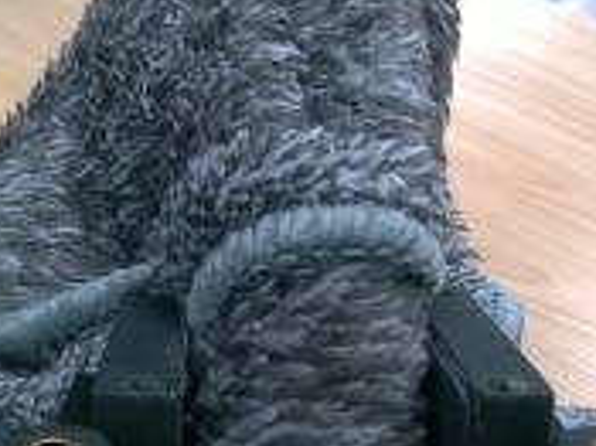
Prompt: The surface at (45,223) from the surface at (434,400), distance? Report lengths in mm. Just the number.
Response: 67

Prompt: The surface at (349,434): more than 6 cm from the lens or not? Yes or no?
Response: yes

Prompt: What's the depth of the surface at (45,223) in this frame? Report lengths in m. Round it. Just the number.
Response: 0.12

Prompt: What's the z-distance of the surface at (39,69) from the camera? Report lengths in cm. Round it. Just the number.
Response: 39

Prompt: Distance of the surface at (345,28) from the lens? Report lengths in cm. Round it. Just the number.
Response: 10

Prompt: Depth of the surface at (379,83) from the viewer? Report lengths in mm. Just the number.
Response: 92

